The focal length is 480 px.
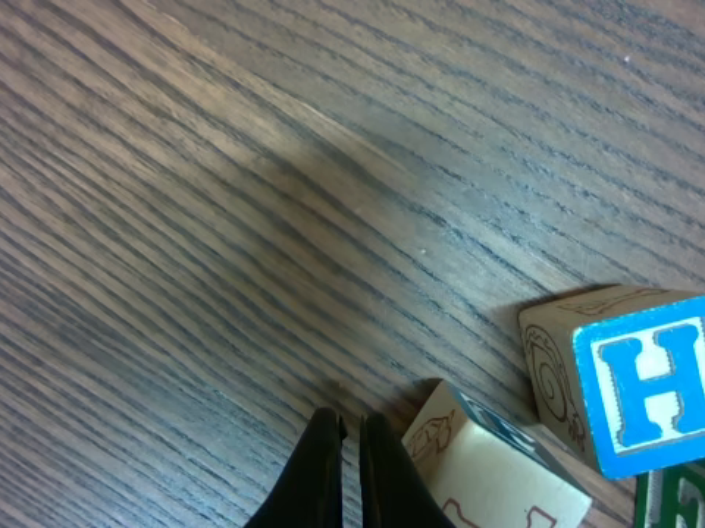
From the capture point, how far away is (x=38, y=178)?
119 mm

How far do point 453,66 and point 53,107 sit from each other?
0.327ft

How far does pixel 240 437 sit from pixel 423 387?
4.7cm

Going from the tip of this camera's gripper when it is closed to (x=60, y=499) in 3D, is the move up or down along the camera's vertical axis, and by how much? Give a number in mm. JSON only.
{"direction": "down", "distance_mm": 24}

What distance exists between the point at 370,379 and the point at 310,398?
16 mm

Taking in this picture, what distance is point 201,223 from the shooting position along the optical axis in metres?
0.119

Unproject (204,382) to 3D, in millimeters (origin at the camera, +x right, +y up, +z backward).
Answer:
(-37, -29, -119)

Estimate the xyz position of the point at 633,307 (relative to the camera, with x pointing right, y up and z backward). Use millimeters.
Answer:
(56, -9, -92)

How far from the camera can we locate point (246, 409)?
11.9 centimetres

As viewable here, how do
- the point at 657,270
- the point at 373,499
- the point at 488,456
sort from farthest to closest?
1. the point at 657,270
2. the point at 488,456
3. the point at 373,499

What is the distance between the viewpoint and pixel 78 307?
11.9 cm

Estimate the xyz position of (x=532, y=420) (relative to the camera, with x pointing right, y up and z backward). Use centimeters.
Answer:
(4.5, -3.9, -11.9)

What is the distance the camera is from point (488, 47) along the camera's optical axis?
4.64 inches

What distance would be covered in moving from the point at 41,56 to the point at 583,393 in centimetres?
14.5

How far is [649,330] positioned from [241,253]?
9.0 cm

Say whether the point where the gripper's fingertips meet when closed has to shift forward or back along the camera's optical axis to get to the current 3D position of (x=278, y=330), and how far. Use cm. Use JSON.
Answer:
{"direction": "forward", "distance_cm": 2.4}

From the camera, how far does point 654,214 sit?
11.8cm

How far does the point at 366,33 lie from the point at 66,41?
0.074m

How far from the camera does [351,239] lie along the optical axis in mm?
118

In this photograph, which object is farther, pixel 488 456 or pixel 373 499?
pixel 488 456

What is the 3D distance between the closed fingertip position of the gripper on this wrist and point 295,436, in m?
0.030

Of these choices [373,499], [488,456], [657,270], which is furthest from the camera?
[657,270]

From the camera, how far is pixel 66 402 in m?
0.119

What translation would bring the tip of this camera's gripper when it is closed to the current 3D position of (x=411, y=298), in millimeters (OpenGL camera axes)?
(13, 26, -24)

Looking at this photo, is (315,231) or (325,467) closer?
(325,467)

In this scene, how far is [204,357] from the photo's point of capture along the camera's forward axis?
0.119 meters
